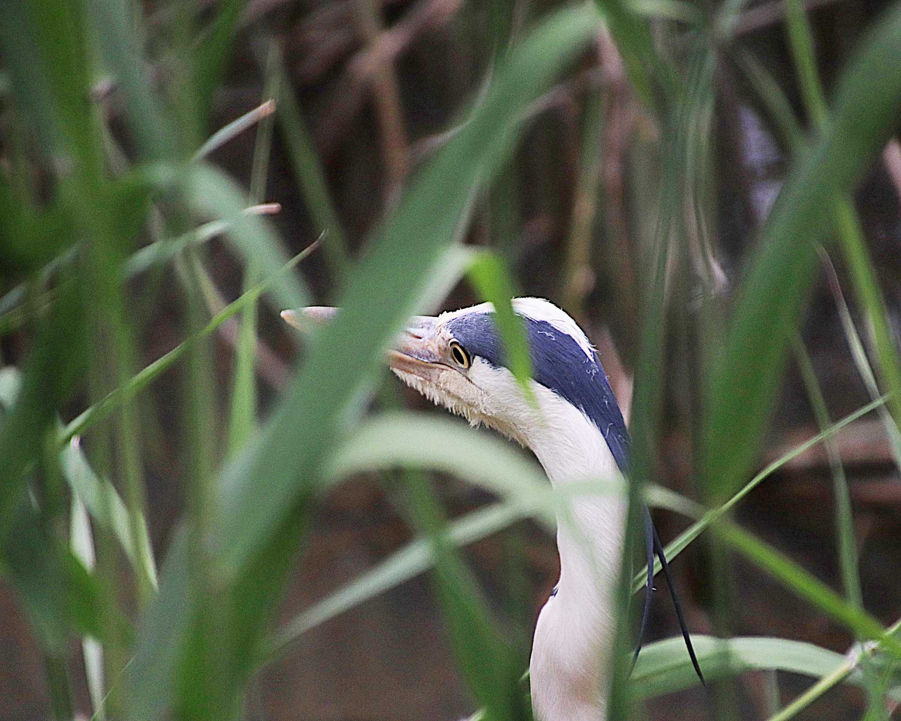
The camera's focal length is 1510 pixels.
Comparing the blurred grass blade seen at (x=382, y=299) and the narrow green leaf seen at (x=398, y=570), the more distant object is the narrow green leaf.
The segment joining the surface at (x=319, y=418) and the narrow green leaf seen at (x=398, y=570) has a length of 14.4 cm.
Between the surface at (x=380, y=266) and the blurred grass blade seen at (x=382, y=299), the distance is 1.3 cm.
